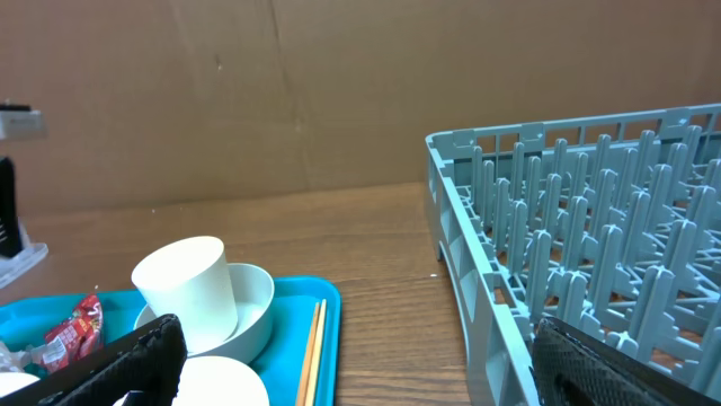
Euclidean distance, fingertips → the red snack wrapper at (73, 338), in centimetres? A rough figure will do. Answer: 36 cm
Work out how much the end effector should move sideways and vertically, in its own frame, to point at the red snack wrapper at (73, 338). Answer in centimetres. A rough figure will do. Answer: 26 cm left and 18 cm down
